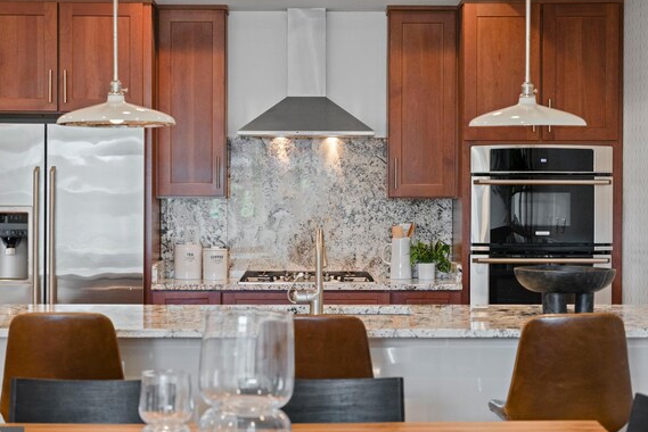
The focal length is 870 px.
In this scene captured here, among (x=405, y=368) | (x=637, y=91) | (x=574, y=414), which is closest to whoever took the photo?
(x=574, y=414)

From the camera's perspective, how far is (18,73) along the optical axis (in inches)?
185

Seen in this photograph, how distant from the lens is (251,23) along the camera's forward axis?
16.7 ft

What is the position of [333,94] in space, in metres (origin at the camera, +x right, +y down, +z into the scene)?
(0.05, -0.71, 5.10)

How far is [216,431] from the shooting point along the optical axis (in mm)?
1644

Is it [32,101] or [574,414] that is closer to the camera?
[574,414]

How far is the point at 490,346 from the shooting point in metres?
3.03

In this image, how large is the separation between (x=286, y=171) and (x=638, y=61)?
2.06 m

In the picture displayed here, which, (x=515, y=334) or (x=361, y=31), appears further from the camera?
(x=361, y=31)

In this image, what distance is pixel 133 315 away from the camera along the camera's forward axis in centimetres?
322

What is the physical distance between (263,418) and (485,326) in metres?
1.51

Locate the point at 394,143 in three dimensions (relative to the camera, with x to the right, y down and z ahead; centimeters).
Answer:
(40, -41, 494)

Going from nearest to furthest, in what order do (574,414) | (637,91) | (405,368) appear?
(574,414)
(405,368)
(637,91)

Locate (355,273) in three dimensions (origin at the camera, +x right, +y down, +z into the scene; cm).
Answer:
(19, 34, 514)

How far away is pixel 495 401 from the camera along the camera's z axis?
2.76m

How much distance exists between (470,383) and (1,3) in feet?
10.8

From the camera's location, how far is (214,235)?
17.2 ft

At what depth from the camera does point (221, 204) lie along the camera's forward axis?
17.2ft

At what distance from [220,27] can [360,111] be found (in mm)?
942

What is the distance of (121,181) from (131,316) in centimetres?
160

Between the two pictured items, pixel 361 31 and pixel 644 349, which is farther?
pixel 361 31

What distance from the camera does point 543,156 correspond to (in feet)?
15.5

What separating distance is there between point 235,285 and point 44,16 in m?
1.80
